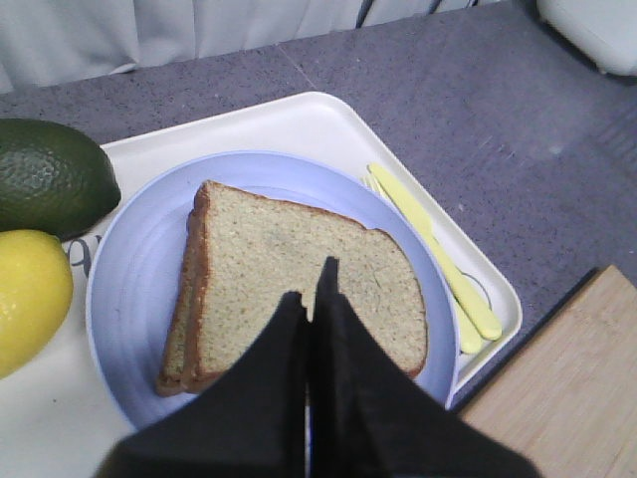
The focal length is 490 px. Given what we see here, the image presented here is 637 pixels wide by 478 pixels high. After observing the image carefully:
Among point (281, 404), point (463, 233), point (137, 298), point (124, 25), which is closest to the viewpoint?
point (281, 404)

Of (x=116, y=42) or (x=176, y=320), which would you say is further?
(x=116, y=42)

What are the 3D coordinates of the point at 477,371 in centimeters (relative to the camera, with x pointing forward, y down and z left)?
(33.4, 10.5, -10.7)

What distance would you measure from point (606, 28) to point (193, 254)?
69.2 centimetres

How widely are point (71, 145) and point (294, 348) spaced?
21.8 cm

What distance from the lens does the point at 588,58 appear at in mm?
754

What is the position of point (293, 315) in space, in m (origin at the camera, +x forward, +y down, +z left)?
(0.110, 0.022, 0.006)

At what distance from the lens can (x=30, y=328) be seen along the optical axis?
0.227 metres

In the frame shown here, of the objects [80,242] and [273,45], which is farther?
[273,45]

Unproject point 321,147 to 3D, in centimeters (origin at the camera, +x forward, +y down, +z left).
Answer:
(42.4, -6.0, -0.2)

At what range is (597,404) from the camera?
0.347 meters

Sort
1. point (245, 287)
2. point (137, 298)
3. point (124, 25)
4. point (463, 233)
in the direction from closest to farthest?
point (245, 287) < point (137, 298) < point (124, 25) < point (463, 233)

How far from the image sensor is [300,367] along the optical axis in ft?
0.327

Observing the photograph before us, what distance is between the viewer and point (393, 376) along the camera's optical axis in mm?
82

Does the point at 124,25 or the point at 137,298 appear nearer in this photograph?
the point at 137,298

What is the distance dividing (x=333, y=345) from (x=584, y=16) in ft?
2.550

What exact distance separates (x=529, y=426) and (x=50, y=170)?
0.322m

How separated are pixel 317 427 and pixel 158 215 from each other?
24.4 cm

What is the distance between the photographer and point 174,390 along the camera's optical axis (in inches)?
9.73

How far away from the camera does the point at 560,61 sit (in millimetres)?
713

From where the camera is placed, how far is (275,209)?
28.8cm

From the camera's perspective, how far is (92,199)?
269mm

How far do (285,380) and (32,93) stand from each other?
362 mm
